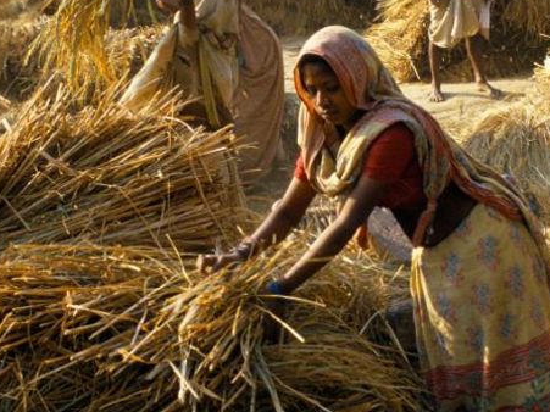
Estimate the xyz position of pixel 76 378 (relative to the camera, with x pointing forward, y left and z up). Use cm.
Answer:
(309, 46, -40)

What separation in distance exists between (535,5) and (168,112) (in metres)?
7.40

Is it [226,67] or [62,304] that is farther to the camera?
[226,67]

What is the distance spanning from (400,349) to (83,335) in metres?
0.88

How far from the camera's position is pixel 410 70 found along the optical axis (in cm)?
1049

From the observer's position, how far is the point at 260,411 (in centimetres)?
310

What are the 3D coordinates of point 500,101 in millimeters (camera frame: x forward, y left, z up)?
(9022, -1514, 701)

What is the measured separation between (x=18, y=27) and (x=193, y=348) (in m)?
8.44

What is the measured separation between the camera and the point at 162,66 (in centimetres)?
572

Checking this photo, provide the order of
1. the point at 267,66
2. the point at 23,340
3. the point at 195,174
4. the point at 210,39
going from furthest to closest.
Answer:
the point at 267,66, the point at 210,39, the point at 195,174, the point at 23,340

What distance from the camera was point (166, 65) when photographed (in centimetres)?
573

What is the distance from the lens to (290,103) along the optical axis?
29.4 feet

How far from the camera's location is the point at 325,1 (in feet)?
43.8

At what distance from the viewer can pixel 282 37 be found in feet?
44.2

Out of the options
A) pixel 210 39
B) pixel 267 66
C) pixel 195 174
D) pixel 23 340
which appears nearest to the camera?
pixel 23 340

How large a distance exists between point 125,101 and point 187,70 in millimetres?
1570

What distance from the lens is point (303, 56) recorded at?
3136 millimetres

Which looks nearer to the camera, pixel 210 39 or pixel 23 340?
pixel 23 340

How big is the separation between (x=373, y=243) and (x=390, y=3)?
6.94 metres

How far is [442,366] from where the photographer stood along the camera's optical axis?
334 centimetres

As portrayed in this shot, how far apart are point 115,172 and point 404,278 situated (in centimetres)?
99

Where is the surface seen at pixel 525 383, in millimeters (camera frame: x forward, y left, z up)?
(3263, -603, -428)

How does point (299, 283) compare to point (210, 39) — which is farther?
point (210, 39)
